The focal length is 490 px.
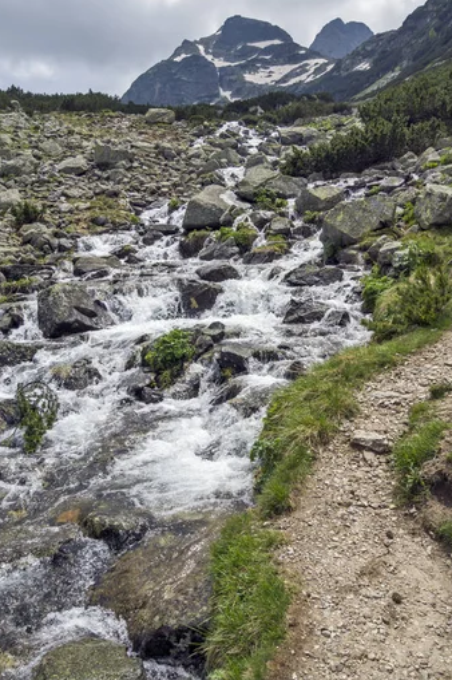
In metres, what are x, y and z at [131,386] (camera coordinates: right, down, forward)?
(-2.63, 1.28, 13.62)

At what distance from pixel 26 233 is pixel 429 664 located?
79.6 feet

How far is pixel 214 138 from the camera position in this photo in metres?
44.2

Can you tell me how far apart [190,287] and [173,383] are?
19.2ft

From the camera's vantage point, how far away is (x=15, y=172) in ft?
105

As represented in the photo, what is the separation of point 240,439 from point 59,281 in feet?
44.2

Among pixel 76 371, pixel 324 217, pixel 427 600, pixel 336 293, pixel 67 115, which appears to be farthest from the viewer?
pixel 67 115

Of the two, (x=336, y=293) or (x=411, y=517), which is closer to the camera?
(x=411, y=517)

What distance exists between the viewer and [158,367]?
46.6 ft

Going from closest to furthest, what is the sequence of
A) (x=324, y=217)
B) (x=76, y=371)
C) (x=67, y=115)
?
(x=76, y=371) < (x=324, y=217) < (x=67, y=115)

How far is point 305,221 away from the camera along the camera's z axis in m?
23.7

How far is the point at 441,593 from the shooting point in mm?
5050

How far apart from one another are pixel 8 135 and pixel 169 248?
23.4m

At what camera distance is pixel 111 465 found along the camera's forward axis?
34.0ft

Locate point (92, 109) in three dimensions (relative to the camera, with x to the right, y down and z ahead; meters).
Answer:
(-14.66, -25.42, 53.50)

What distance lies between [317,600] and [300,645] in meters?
0.59

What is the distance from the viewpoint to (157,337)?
1544cm

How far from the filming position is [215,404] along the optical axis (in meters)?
12.3

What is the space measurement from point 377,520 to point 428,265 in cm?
940

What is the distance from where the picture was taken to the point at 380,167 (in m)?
29.1

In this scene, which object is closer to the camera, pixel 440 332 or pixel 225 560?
pixel 225 560

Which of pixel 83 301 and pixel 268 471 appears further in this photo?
pixel 83 301

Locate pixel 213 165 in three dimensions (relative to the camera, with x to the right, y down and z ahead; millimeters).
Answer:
(-919, -12604, 35196)
